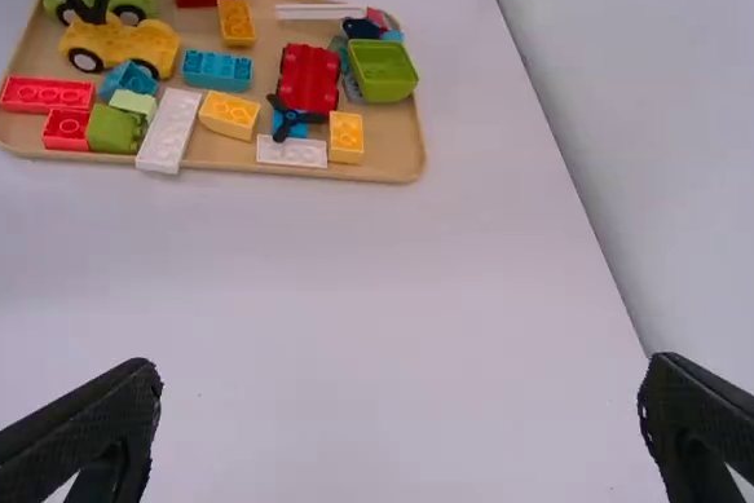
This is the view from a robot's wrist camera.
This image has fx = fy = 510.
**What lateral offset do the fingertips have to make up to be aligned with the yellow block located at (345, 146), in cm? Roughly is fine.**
left: 5 centimetres

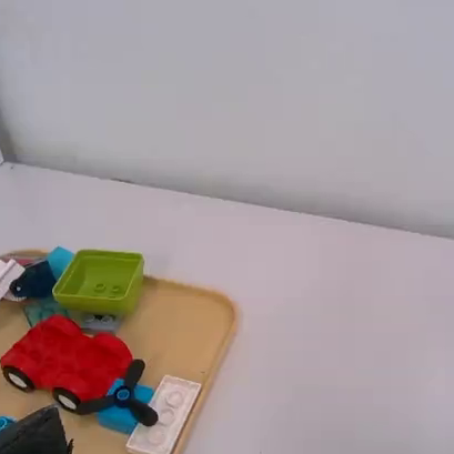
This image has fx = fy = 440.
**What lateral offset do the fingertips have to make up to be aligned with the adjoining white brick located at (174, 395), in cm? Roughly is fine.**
left: 8 centimetres

